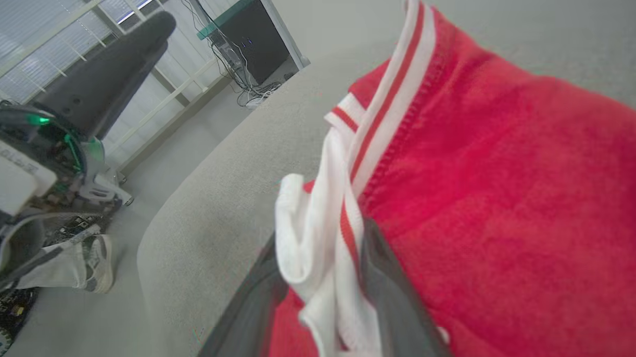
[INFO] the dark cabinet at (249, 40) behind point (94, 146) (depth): 66.4 in
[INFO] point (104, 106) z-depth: 5.0 in
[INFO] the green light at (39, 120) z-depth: 4.5 in
